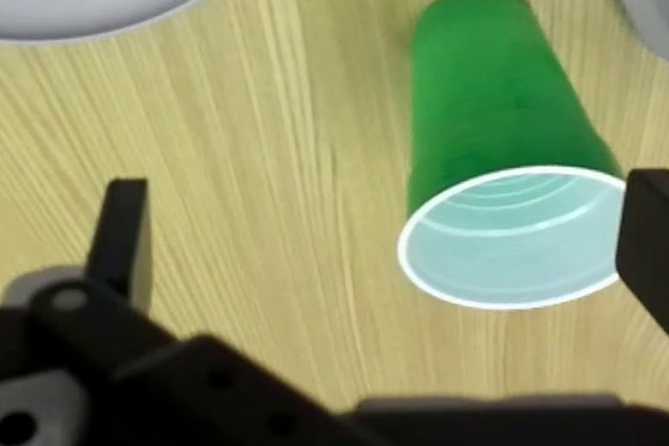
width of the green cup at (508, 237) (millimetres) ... 73
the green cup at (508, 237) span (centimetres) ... 13
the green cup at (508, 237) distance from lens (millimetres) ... 375
